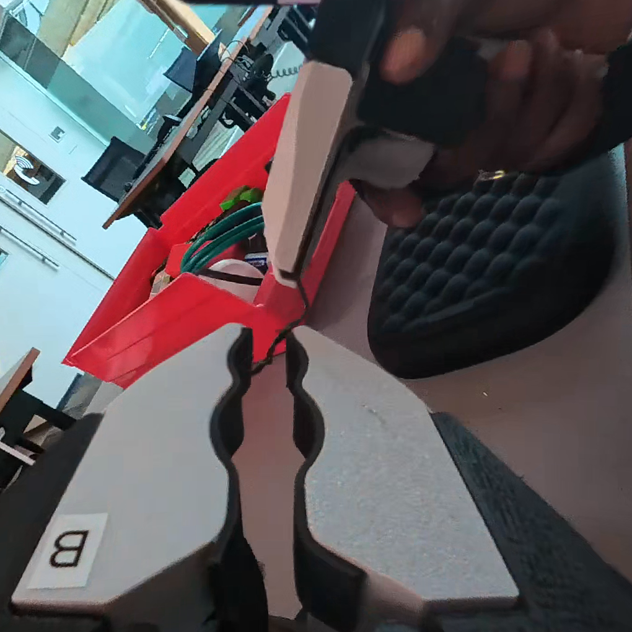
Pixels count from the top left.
(1) Estimate the real-world distance between the spot at (450, 233) and the spot at (434, 272). Report lengths in centimeters. No need to be exact. Answer in JSON.
Solution: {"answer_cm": 3}
(2) In this picture, how far from the camera is the spot at (450, 233) (centimeters)? No need to be exact. Answer in JSON.
Solution: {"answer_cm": 29}
(3) Out of the spot at (434, 272) and the spot at (4, 496), which is closer in? Answer in JSON.
Solution: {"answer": "spot at (4, 496)"}
(4) Tell me how far into the scene the spot at (67, 360) sits, measured from the camera. Report lengths in centimeters. No need to be exact. Answer in JSON.
Solution: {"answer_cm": 50}
(5) how far the spot at (416, 556) from the spot at (486, 139)
Report lengths in centimeters. No need to be exact. Answer in JSON.
Solution: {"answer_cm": 15}
(6) What's the distance from my viewpoint to the spot at (416, 556) (centimeters)? No need to be exact. Answer in JSON.
Solution: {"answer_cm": 7}
